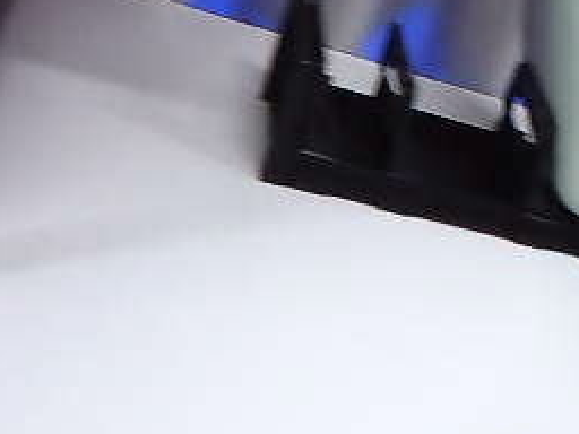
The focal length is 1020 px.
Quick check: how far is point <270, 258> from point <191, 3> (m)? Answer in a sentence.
Measured in 3D, the distance from point <270, 258> to point <191, 3> is 0.309 metres.

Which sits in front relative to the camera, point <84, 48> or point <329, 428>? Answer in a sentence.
Of point <329, 428> and point <84, 48>, the one nearer the lens is point <329, 428>.

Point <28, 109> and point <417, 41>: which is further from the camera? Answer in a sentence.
Of the pair point <28, 109> and point <417, 41>, the one farther out is point <417, 41>.

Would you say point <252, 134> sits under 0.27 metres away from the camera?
No

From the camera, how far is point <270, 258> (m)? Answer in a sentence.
The distance between the lens and point <270, 258> is 0.526 metres.

